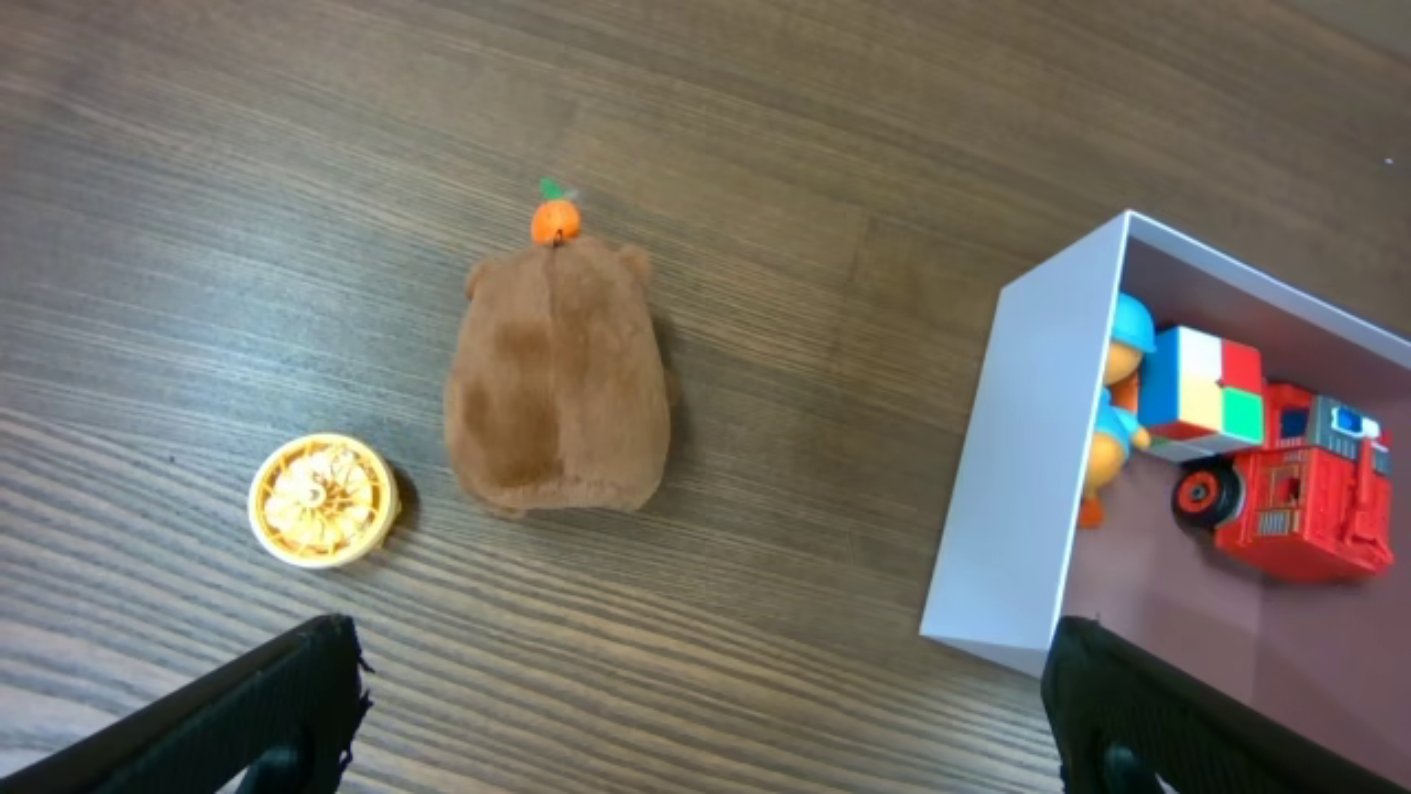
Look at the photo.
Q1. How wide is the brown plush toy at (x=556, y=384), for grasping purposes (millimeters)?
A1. 76

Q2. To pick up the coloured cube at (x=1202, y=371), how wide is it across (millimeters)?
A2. 57

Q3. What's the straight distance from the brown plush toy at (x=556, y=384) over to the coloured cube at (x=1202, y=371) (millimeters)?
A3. 301

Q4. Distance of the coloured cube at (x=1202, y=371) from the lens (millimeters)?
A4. 337

